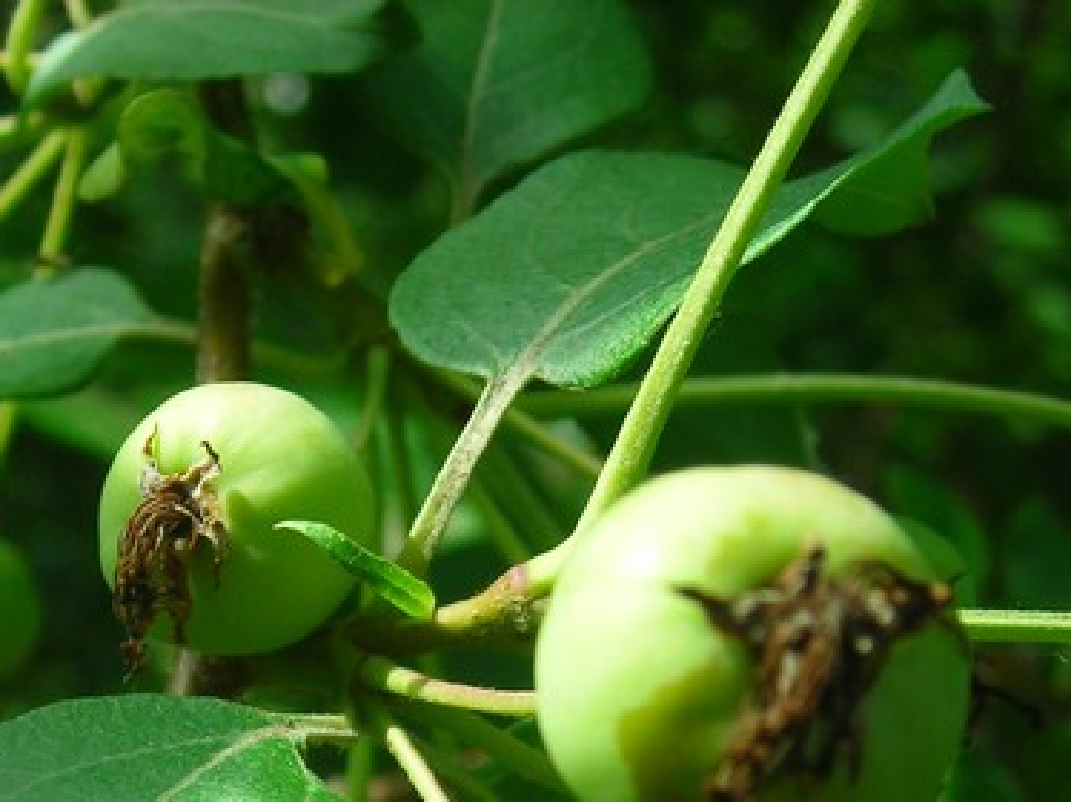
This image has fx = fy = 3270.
Given the point at (734,562) and the point at (597,30), the farther one from the lens is the point at (597,30).
Of the two, the point at (757,791) and the point at (468,10), the one nearest the camera is the point at (757,791).
Seen from the camera, the green crabapple fruit at (748,680) lies at a depth of 16.5 cm.
